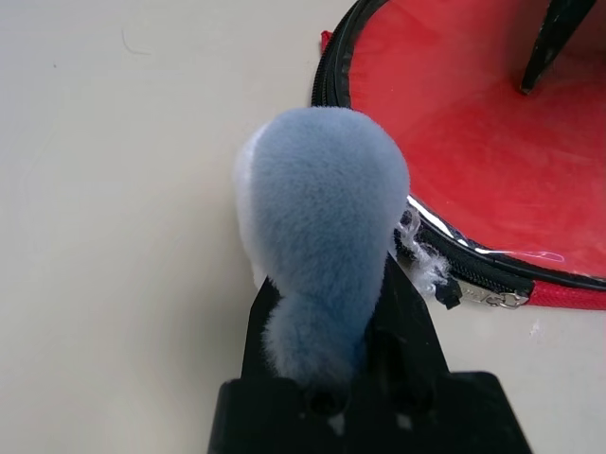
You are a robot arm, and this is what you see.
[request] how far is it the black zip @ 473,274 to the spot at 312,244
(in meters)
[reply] 0.081
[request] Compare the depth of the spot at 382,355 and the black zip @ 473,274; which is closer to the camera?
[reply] spot at 382,355
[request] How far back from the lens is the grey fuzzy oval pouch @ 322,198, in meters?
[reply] 0.081
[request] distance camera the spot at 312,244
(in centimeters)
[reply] 7.7
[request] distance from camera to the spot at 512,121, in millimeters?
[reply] 159
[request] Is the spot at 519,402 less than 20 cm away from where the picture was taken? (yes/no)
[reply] yes
